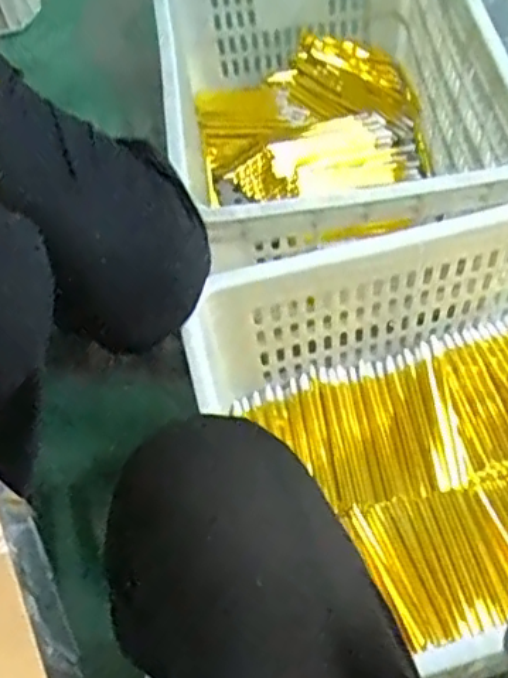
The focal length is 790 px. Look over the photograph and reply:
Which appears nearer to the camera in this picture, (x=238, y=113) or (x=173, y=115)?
(x=173, y=115)

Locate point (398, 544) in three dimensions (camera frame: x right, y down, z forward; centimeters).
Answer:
(13.3, 18.9, 71.9)

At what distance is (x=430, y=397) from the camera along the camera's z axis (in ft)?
2.596

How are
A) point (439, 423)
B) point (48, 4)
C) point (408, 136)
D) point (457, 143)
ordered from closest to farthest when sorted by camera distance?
1. point (439, 423)
2. point (457, 143)
3. point (408, 136)
4. point (48, 4)

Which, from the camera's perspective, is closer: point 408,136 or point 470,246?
point 470,246

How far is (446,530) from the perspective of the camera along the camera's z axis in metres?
0.732

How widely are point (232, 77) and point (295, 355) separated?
21.12 inches

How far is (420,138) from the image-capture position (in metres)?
1.082

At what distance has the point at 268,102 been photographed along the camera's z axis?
1124 millimetres

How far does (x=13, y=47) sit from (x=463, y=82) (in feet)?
2.388

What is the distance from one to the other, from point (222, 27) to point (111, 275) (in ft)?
2.069

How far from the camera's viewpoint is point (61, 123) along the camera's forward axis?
62.3 cm

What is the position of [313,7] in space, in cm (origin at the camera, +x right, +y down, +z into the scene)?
(8.2, -45.0, 108.7)

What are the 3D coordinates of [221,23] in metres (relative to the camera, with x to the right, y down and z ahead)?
(-0.043, -0.429, 1.096)

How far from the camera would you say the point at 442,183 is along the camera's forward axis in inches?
27.76

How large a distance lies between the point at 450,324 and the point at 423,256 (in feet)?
0.435

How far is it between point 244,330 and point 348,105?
0.477 metres

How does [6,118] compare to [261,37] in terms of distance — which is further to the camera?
[261,37]

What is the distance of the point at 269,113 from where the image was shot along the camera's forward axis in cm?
111.1

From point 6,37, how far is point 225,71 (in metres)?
0.370

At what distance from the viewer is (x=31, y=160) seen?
0.595m

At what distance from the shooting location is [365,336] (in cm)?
79.4

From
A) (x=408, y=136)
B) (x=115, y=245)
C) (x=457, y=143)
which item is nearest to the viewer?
(x=115, y=245)
